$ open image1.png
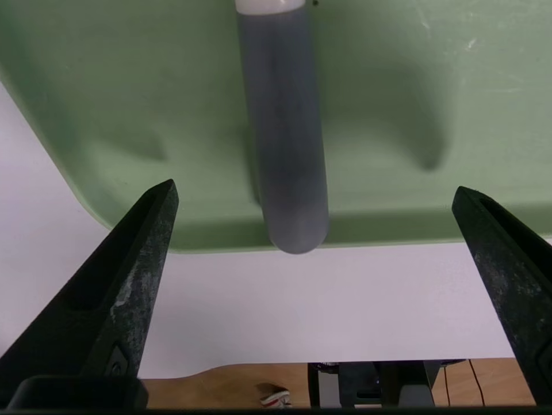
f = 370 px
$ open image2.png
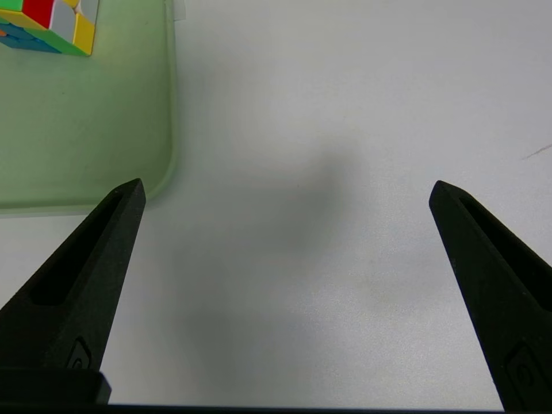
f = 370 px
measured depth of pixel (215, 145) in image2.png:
218 mm
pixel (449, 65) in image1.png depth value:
108 mm
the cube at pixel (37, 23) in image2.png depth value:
175 mm
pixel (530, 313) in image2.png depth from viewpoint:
74 mm
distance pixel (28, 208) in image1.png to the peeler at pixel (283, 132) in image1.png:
122 mm
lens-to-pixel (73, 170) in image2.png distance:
220 mm
